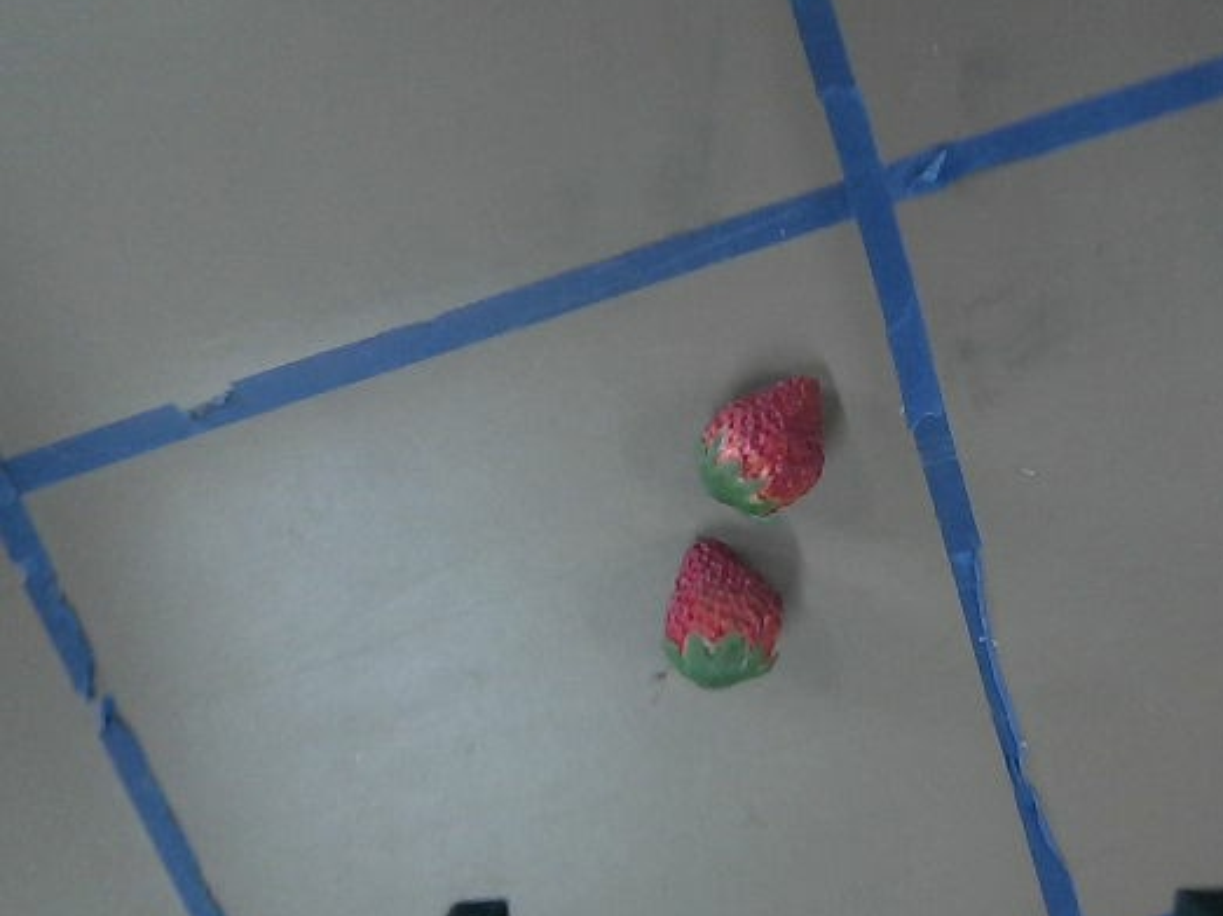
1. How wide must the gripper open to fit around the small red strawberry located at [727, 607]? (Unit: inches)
1.2 in
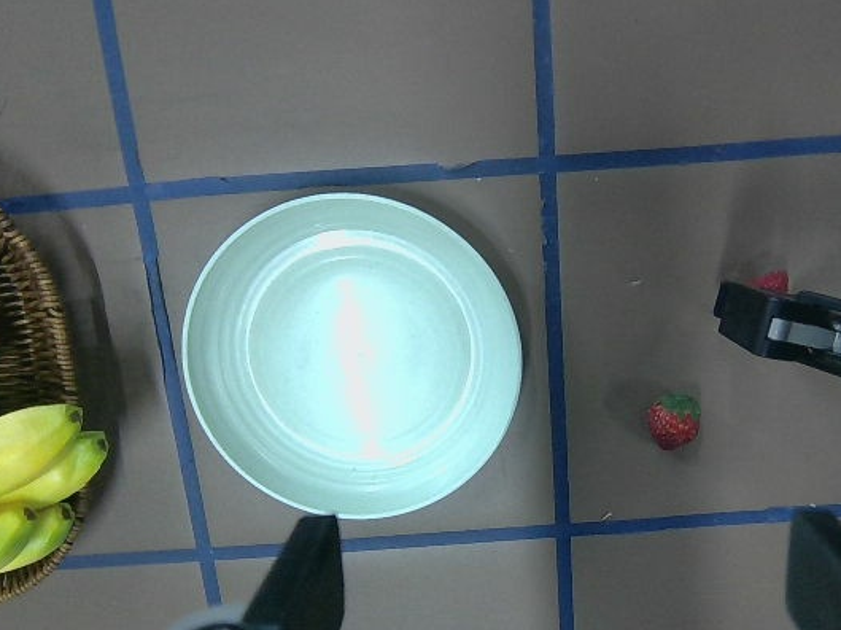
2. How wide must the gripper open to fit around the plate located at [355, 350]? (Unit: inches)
7.7 in
